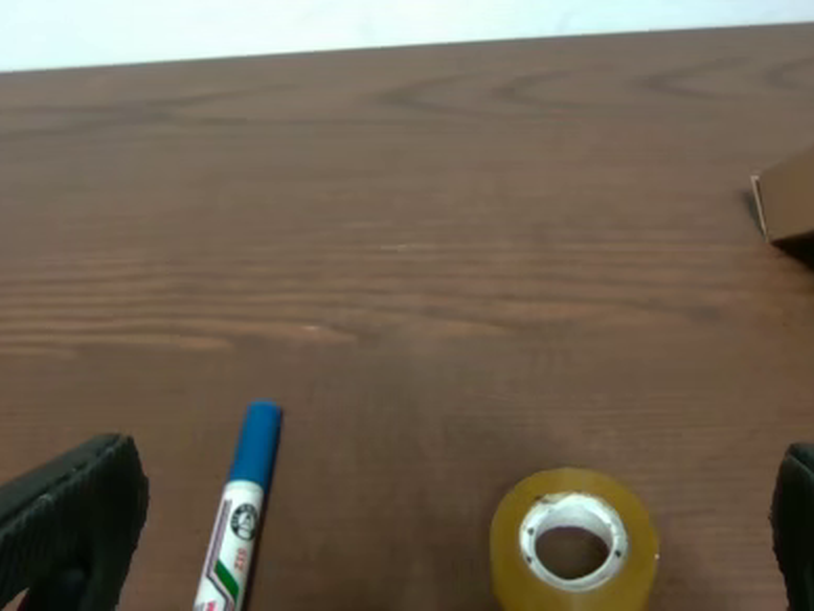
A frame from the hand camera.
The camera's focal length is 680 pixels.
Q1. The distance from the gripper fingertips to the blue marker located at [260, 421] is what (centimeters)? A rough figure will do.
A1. 20 centimeters

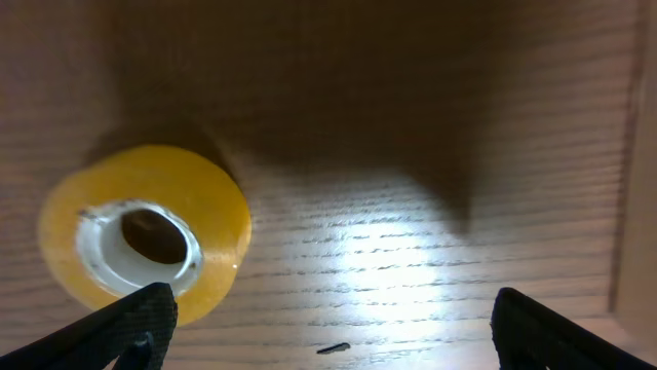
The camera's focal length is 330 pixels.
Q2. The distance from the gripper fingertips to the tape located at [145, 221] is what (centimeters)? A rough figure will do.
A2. 7 centimeters

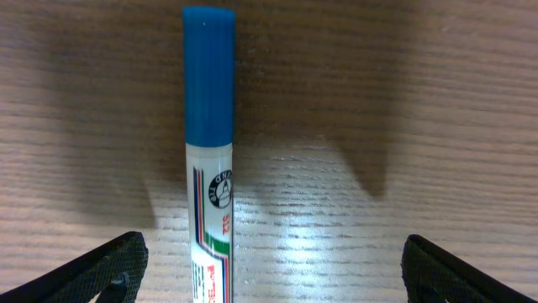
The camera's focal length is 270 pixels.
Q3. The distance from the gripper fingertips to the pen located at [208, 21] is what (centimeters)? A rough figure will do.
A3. 7 centimeters

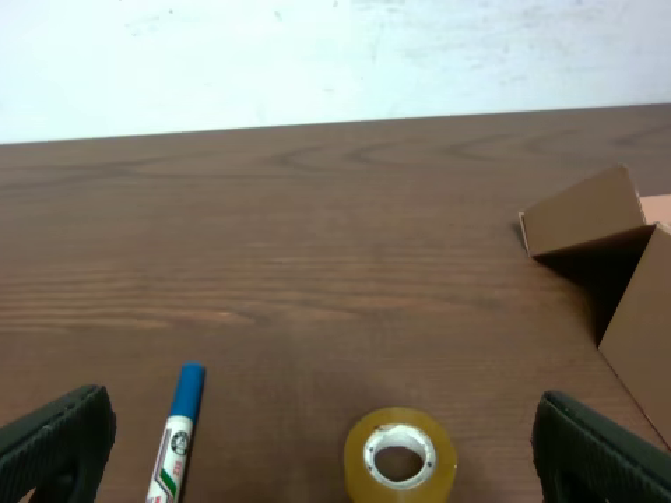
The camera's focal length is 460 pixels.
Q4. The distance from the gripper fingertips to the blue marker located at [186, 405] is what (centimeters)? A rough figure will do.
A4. 19 centimeters

